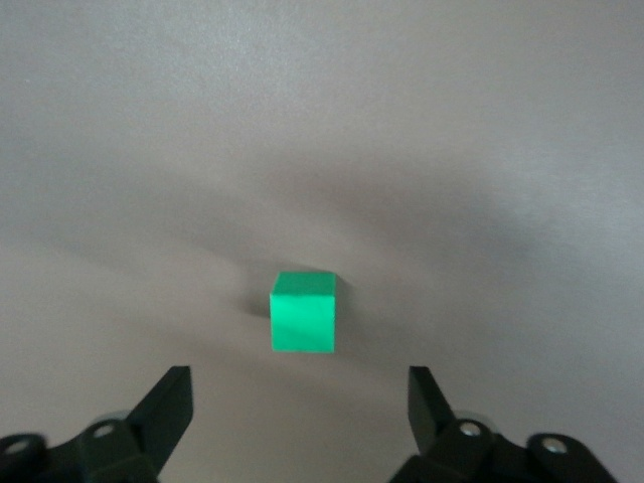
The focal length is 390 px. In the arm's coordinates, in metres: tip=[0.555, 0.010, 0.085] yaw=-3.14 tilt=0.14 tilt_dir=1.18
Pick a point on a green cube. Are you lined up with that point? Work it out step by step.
Green cube: at (303, 296)
Where the gripper would land: (309, 343)
Gap right in the picture ~ -0.002 m
Gap up in the picture ~ 0.027 m
Picture right, in the arm's axes = (cos(yaw), sin(yaw)) = (cos(-3.14), sin(-3.14)) = (-1.000, -0.002)
Picture up, in the arm's axes = (-sin(yaw), cos(yaw)) = (0.002, -1.000)
Move = gap right * picture right + gap up * picture up = -0.002 * (-1.000, -0.002) + 0.027 * (0.002, -1.000) = (0.002, -0.027) m
Target = tip + move = (0.555, 0.010) + (0.002, -0.027) = (0.557, -0.017) m
Distance to move = sqrt(0.002**2 + (-0.027)**2) = 0.027 m
Lined up (within 0.02 m)? 0.027 >= 0.02, so no
